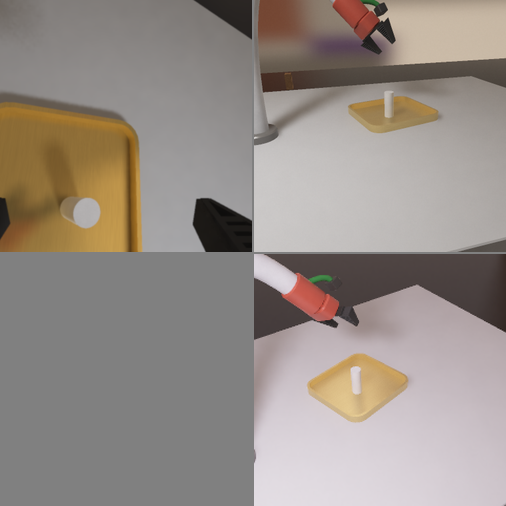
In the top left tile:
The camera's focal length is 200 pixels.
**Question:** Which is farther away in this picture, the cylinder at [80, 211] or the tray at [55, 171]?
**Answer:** the tray

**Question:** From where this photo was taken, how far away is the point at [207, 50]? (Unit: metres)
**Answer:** approximately 0.501 metres

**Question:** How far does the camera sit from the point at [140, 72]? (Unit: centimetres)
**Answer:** approximately 38.2 centimetres

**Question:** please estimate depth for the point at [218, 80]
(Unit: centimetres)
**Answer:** approximately 48.4 centimetres

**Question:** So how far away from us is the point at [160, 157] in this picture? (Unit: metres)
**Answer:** approximately 0.345 metres

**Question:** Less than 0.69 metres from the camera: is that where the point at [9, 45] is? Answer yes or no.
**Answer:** yes

